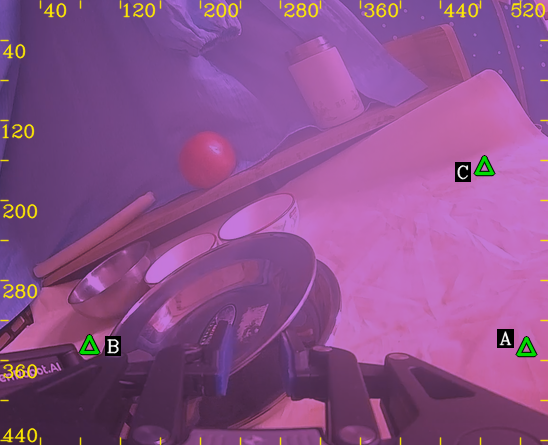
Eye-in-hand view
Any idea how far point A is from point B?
The vector from point A to point B has a length of 39.1 centimetres.

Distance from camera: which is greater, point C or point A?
Between point C and point A, the greater distance from the camera belongs to point C.

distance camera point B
From the lens, point B is about 33.2 centimetres away.

